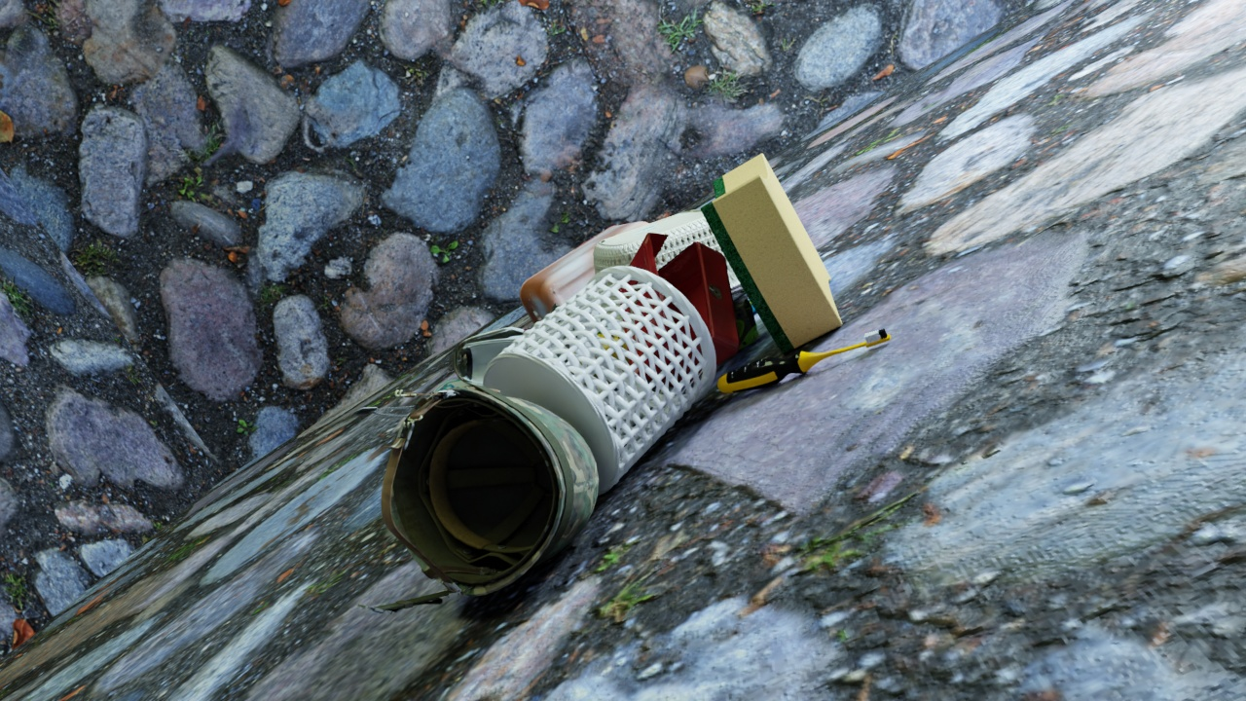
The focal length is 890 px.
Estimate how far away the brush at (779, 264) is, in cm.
109.9
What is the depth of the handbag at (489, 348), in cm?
136.1
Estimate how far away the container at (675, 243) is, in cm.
140.1
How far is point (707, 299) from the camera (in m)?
1.071
